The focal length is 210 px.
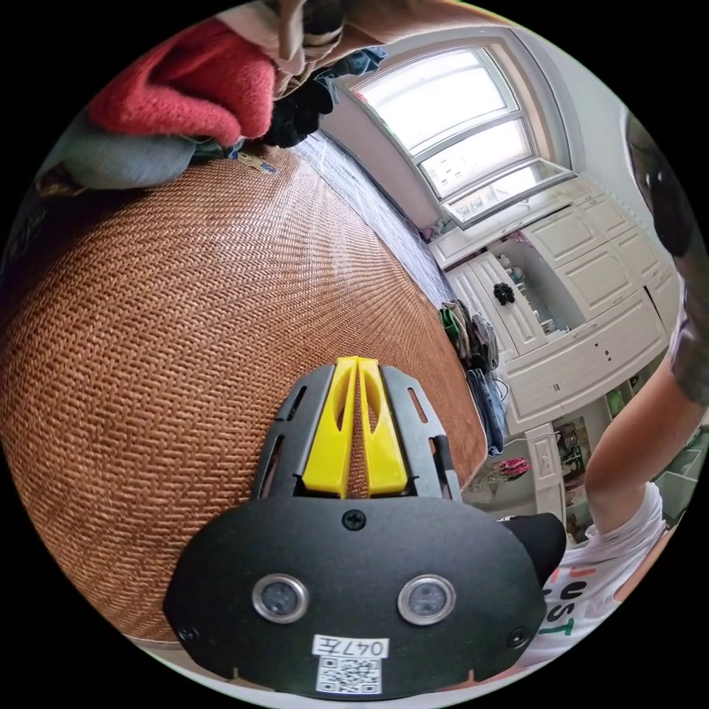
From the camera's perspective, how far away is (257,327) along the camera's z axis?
0.262 m

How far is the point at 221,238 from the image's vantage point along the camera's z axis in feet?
0.813

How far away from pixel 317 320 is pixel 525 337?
3673 mm

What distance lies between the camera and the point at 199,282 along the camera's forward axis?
0.665ft

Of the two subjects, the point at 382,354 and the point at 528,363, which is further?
the point at 528,363

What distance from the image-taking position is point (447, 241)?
3919 millimetres

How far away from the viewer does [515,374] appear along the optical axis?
2.720 meters

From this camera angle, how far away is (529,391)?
2527mm

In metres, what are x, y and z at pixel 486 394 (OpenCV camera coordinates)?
(1.162, 0.302, 1.635)

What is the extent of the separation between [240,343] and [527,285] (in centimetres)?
517.4

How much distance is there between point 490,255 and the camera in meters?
3.341

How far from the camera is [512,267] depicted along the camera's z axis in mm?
3510

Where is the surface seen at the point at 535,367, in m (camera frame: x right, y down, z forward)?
(2.798, 0.102, 2.527)

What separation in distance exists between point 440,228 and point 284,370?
17.864 feet

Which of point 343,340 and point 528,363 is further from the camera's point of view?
point 528,363

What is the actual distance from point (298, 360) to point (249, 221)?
28.7 centimetres

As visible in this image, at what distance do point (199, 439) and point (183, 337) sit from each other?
0.105m

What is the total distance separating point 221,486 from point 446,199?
235.75 inches

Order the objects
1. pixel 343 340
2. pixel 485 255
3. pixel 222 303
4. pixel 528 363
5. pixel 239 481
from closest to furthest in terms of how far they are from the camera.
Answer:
pixel 239 481 < pixel 222 303 < pixel 343 340 < pixel 528 363 < pixel 485 255

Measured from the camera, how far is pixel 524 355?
2675 mm

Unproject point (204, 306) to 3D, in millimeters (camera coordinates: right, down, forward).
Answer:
(-179, -65, 203)

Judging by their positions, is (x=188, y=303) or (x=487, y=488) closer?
(x=188, y=303)

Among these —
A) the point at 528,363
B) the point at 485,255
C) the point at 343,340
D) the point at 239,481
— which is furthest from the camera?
the point at 485,255
